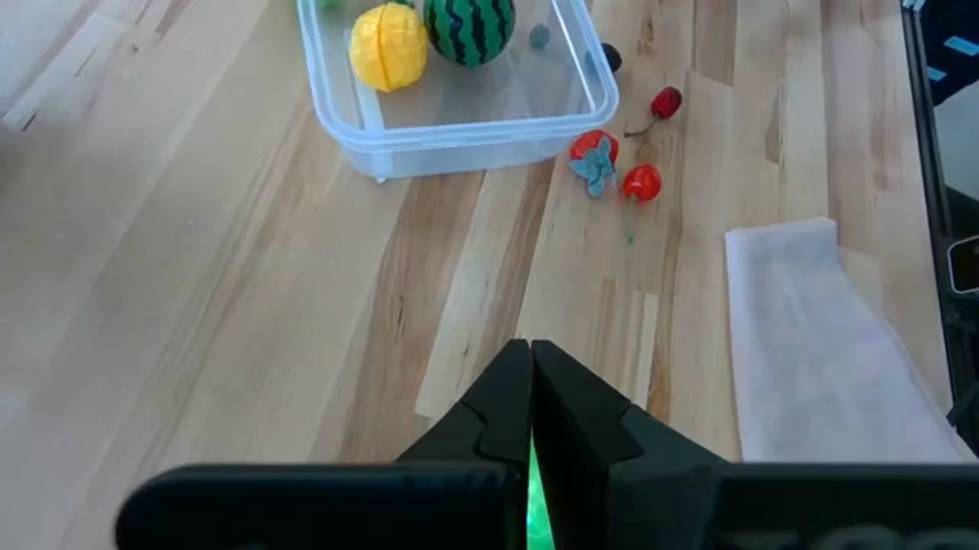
So is the yellow fruit left of the fingers, or right of them? Reply in plain English.
Compared with the jaws, the yellow fruit is off to the left.
The toy watermelon at 467,23 — depth (cm)? Round it. Reply in plain English.
In camera coordinates, the toy watermelon at 467,23 has a depth of 30 cm.
What is the two-direction offset between the gripper axis and the toy watermelon at 467,23 (cm)? Round it. Reply in plain English.
The lateral and vertical move bringing the gripper in line with the toy watermelon at 467,23 is 3 cm left and 10 cm up.
Along the gripper's axis, how far is the yellow fruit ahead of the jaws (cm)? Round it. Reply in plain English.
The remaining forward travel before the fingers are even with the yellow fruit is 24 cm.
